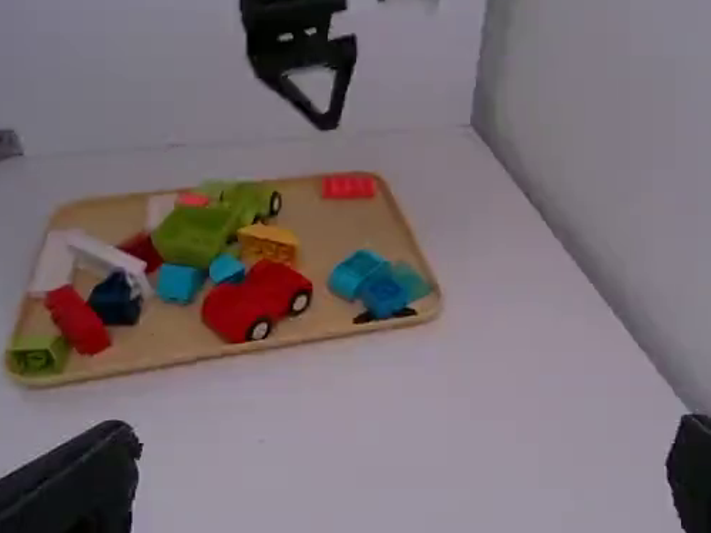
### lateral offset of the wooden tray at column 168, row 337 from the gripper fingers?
Left: 20.9 cm.

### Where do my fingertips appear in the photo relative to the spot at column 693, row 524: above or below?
Above.

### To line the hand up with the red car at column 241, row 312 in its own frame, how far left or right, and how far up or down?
Left: 14.2 cm; down: 19.1 cm.

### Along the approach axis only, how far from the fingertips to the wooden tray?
~33.4 cm.

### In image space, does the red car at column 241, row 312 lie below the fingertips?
No.

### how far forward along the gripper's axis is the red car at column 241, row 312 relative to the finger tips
~33.8 cm.

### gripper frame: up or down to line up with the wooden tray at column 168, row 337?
Down.

